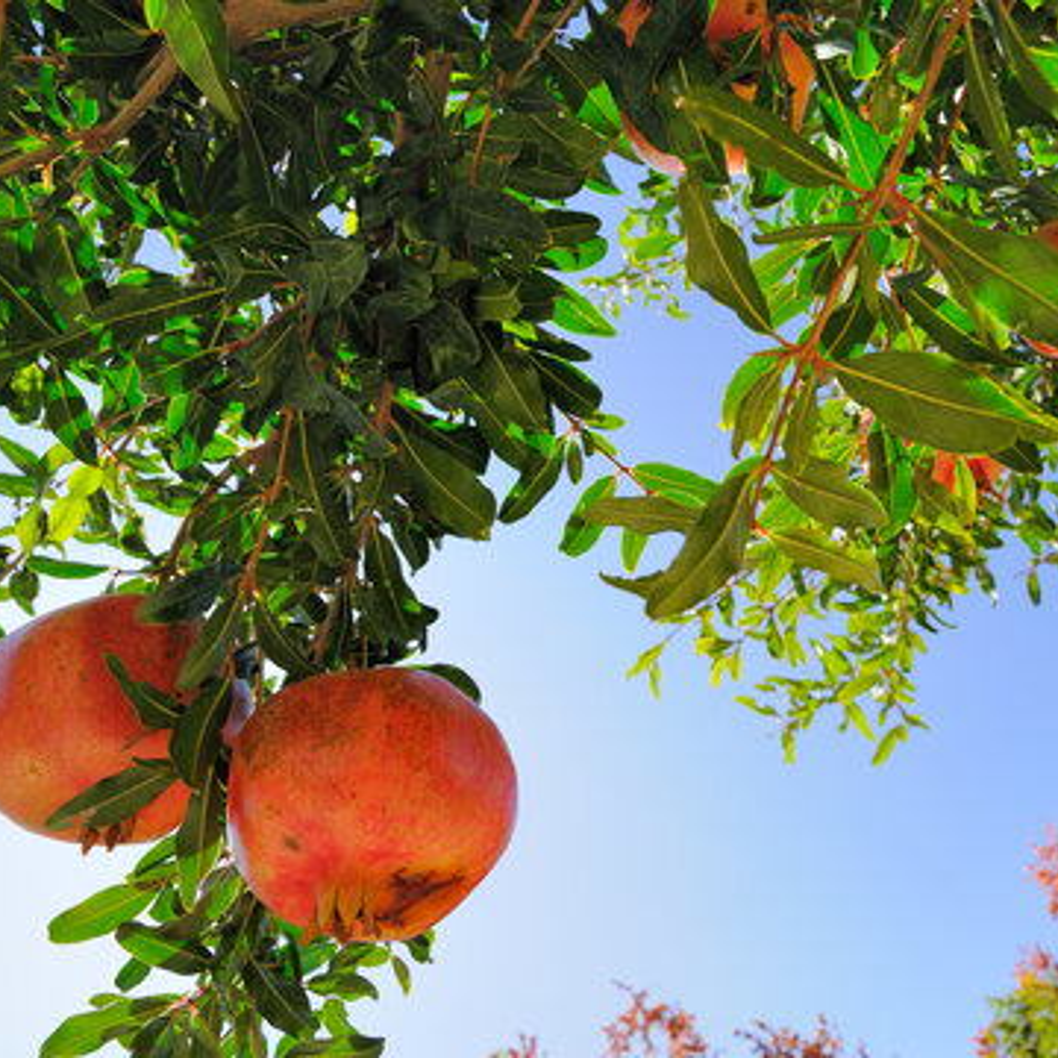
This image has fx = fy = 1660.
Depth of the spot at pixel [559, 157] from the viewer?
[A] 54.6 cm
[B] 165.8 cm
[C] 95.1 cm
[A] 54.6 cm
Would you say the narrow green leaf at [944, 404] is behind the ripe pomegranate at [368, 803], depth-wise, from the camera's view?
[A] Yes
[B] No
[B] No
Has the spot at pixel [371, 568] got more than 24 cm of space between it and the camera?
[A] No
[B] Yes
[B] Yes
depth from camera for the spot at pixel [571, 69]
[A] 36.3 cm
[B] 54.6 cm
[B] 54.6 cm
